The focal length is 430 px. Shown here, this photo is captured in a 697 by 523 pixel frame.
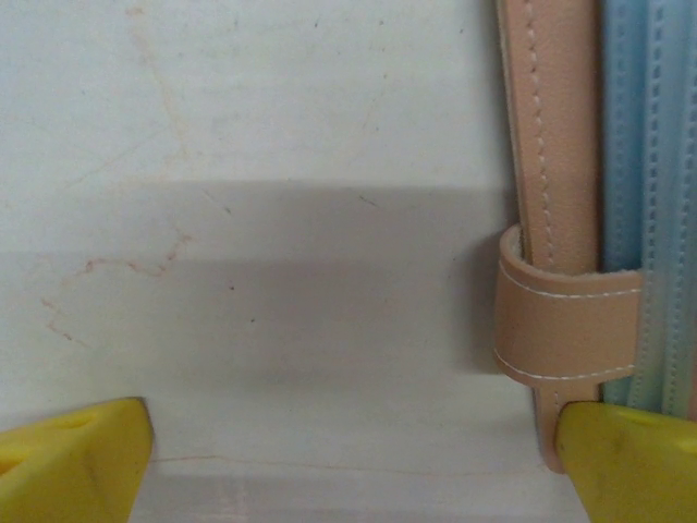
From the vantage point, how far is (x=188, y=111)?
0.222ft

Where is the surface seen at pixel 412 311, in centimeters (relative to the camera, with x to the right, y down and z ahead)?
(1.2, 1.0, 8.1)

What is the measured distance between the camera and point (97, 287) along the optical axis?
81 millimetres

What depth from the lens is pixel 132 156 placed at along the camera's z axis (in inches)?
2.79

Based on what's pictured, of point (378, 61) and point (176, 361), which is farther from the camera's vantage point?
point (176, 361)

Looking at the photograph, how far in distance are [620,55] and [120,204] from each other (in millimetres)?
80

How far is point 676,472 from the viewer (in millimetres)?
63

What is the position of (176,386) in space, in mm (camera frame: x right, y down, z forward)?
(-37, 27, 90)

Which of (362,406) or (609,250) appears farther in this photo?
(362,406)

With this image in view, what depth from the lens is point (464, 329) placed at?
0.272ft

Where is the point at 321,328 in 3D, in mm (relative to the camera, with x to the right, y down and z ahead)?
(-5, 13, 84)

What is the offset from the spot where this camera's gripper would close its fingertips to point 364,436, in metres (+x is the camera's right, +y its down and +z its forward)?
(0.002, 0.004, 0.001)

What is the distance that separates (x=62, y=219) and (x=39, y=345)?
0.03 m

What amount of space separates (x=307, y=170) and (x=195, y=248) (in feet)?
0.08

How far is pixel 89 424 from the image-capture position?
7.9 cm

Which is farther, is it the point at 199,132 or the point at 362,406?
the point at 362,406

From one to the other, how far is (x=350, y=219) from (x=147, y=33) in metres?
0.04

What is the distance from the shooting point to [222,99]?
0.220ft

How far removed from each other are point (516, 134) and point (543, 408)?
0.06 metres

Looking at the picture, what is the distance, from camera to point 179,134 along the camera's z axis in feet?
0.23

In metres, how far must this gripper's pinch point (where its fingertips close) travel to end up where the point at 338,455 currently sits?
0.01

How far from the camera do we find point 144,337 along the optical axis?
3.36 inches

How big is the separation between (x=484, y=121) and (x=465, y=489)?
8.4cm

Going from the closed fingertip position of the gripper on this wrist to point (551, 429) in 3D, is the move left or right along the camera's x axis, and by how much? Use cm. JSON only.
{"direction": "right", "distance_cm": 4.1}

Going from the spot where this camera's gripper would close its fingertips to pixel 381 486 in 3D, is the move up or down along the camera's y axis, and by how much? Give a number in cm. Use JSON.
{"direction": "down", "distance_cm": 1.9}
